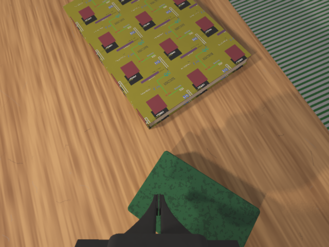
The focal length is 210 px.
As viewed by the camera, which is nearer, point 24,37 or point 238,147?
point 238,147

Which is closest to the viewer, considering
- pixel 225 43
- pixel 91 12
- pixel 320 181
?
pixel 320 181

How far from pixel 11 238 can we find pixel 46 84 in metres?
0.18

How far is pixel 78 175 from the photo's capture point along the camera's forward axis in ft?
0.75

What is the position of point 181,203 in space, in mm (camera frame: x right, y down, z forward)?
(15, 71, 186)

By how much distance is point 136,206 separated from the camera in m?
0.19

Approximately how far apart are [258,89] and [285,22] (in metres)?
1.30

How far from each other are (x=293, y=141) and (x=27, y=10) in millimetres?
414

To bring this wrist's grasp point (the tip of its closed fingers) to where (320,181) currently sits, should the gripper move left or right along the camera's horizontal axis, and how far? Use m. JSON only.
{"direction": "right", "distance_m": 0.165}

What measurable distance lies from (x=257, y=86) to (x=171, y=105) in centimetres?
11.1

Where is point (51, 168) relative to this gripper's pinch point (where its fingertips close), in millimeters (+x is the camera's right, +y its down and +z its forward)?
(-123, -9, 69)

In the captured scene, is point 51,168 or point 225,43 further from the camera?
point 225,43

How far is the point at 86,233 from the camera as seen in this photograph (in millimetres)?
209

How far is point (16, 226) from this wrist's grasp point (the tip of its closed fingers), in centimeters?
16.4

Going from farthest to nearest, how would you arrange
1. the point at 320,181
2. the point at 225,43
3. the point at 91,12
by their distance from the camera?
the point at 91,12
the point at 225,43
the point at 320,181

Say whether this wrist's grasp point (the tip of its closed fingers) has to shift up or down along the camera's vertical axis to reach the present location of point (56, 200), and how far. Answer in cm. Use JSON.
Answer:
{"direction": "down", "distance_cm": 2.3}

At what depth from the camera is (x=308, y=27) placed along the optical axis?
123.1 centimetres

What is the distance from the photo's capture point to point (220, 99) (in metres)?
0.25

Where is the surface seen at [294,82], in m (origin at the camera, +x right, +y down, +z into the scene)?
(0.696, -0.216, 1.113)

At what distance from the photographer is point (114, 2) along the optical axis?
0.959ft

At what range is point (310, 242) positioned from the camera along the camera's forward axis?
0.643 ft

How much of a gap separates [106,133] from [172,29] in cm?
15.8

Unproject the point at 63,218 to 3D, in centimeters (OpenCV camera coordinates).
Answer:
(-10.5, 9.9, 21.5)

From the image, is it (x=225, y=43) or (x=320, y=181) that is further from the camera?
(x=225, y=43)

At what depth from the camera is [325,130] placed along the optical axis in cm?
23.1

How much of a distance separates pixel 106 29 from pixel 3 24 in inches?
6.69

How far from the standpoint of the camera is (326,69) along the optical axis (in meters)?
1.13
